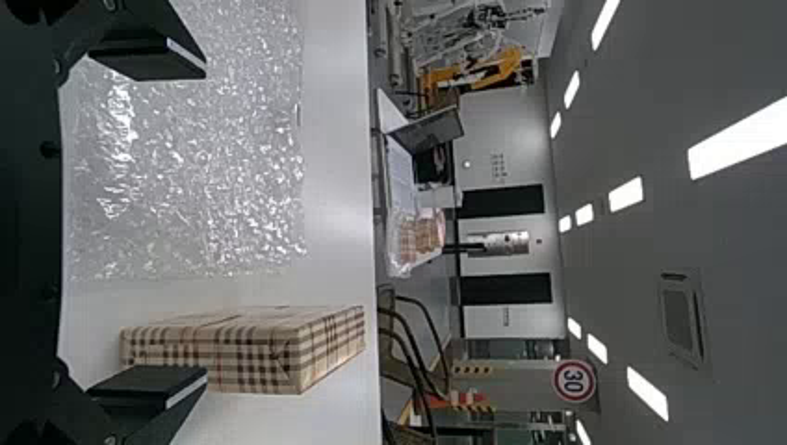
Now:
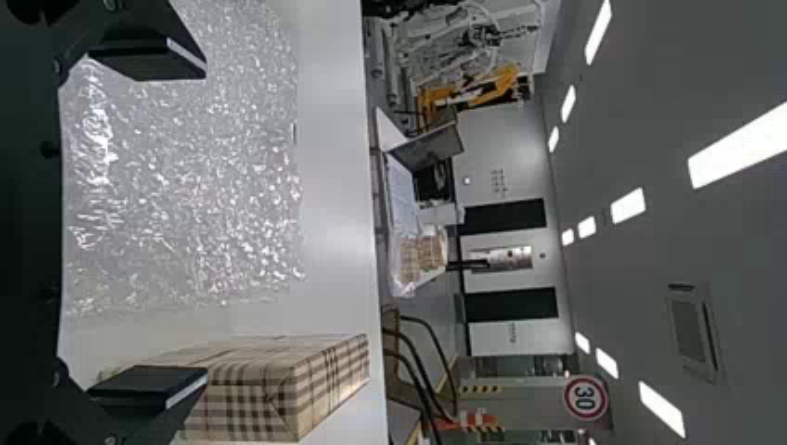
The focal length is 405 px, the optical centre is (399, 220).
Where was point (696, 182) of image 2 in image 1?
[695, 173]
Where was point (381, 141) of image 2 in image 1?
[382, 123]
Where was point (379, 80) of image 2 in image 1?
[382, 59]
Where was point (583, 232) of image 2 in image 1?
[581, 219]
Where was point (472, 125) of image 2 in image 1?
[473, 108]
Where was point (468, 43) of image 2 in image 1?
[473, 24]
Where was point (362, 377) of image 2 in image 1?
[358, 345]
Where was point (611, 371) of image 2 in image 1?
[601, 356]
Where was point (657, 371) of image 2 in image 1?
[645, 357]
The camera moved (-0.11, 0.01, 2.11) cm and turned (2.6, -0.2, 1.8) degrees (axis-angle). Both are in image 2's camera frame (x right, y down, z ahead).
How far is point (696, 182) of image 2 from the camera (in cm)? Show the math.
Same point in image 1: (695, 173)
Lens distortion: small
With the camera's turn undone = (695, 173) rotated by (-2.6, 0.2, -1.8) degrees = (694, 182)
Disparity in x = 694 - 696 = -2 px, too small to triangulate
Depth ≈ 329.2 cm
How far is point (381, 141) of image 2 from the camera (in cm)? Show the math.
Same point in image 1: (382, 123)
Lens distortion: small
With the camera's turn undone = (382, 123) rotated by (-2.6, 0.2, -1.8) degrees = (381, 143)
Disparity in y = 143 - 141 = 2 px, too small to triangulate
Depth ≈ 126.8 cm
